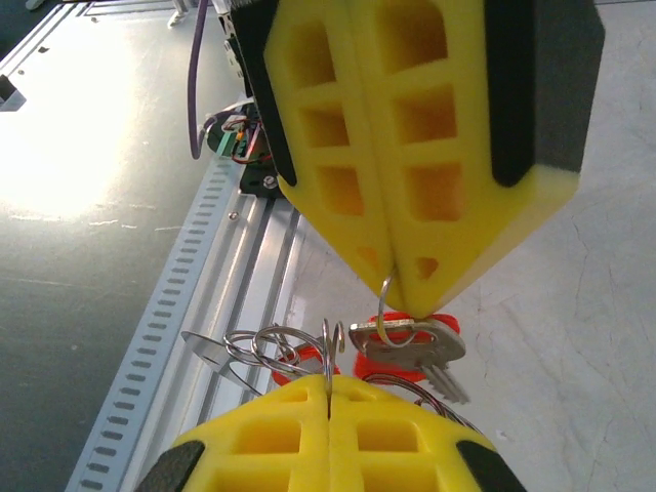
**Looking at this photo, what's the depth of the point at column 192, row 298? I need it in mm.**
355 millimeters.

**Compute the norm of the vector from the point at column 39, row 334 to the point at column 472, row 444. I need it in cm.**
41.1 centimeters.

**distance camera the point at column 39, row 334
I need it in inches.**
14.2 inches.

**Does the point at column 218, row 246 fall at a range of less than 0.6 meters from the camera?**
Yes.

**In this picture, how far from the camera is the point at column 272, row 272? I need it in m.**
0.357 meters.

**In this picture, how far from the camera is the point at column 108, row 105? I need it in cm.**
54.2 centimeters.

